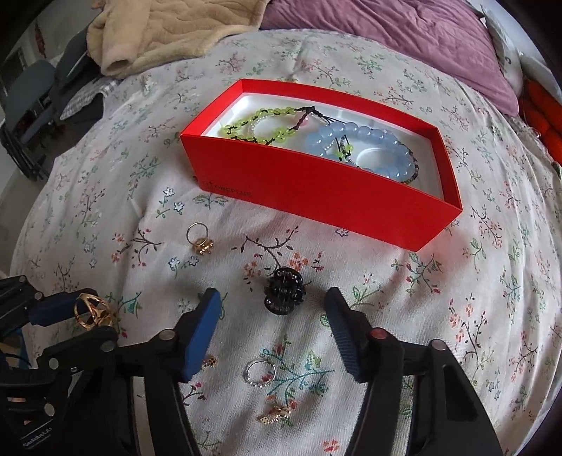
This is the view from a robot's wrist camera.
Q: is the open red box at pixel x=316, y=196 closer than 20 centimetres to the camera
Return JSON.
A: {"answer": true}
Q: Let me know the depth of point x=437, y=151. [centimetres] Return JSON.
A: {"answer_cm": 12.3}
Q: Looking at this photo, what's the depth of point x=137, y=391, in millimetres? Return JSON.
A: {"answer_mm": 95}
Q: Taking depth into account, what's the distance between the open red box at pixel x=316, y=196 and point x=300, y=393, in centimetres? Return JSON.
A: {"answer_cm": 11.9}
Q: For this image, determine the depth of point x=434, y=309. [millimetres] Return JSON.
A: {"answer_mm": 110}
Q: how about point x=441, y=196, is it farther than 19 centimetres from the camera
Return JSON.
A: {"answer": false}
